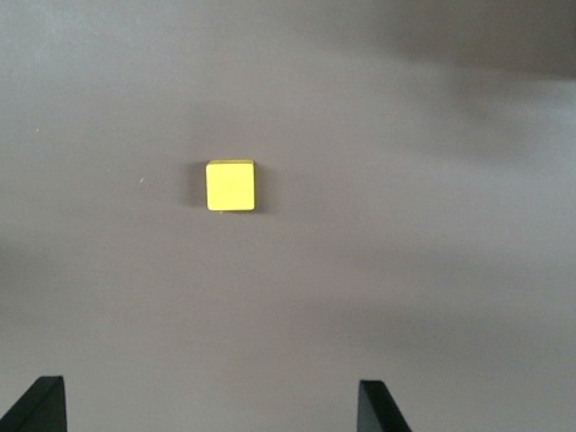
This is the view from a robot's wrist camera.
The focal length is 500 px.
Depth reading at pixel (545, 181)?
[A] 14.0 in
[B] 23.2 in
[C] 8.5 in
[B] 23.2 in
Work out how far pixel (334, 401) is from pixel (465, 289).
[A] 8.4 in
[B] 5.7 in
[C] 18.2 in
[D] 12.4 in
[A] 8.4 in
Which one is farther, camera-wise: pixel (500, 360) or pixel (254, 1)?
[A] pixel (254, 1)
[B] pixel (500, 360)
[B] pixel (500, 360)
